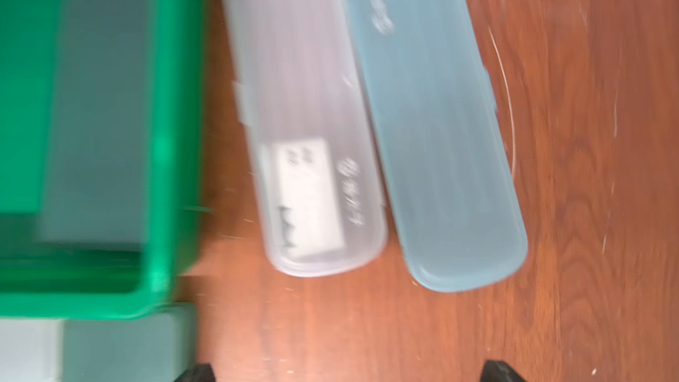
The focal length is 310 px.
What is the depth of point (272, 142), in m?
0.201
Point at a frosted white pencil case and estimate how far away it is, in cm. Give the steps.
Location: (299, 97)
Opposite edges: (239, 110), (361, 86)
Size in pixels = √((361 − 239)² + (110 − 86)²) = 124 px
Physical size ≈ 8.2 cm
Distance from the camera = focal length × physical size ÷ size in pixels = 310 × 8.2 ÷ 124 = 20.5 cm
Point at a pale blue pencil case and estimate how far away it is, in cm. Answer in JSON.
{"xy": [430, 112], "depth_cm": 21.0}
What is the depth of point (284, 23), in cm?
21.2
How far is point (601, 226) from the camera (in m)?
0.209
